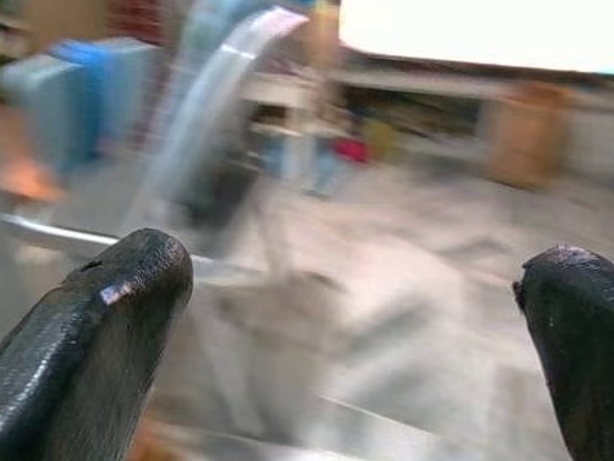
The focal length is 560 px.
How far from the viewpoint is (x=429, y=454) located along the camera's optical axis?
41.56 inches

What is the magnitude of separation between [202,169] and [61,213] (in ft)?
0.865

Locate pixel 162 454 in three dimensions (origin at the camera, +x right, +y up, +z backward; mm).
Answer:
(-260, -401, -985)

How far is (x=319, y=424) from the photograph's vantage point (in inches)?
43.29

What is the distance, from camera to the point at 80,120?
1.094 metres

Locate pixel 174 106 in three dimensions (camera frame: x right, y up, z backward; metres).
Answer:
(-0.219, 0.203, -0.918)

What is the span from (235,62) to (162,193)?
0.224 m

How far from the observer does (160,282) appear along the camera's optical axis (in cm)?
9.2

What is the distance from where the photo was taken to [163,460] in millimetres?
975

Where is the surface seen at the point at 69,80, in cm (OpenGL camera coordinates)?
(-44.3, 27.9, -103.6)

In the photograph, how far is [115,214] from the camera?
0.972 m

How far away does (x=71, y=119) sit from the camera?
107.0cm

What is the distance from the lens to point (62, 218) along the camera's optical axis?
951 millimetres

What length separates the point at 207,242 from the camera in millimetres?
936
